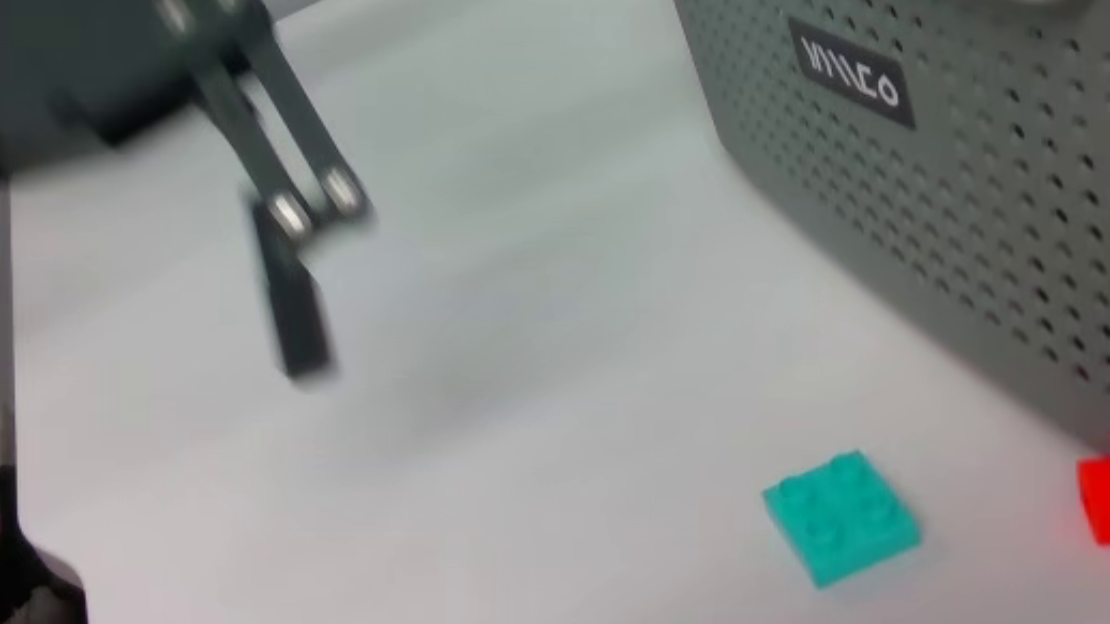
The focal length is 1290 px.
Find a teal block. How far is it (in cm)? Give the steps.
Position in the image: (838, 517)
Edge pixels: (789, 543), (894, 491)
Size in the image = √((894 - 789)² + (543 - 491)²) = 117 px
True size ≈ 3.3 cm
Distance = focal length × true size / size in the image = 1290 × 3.3 / 117 = 36.4 cm
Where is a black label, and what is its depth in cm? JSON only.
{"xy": [851, 69], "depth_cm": 37.0}
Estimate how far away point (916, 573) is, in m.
0.353
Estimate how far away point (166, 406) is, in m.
0.541
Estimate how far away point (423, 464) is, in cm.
45.7
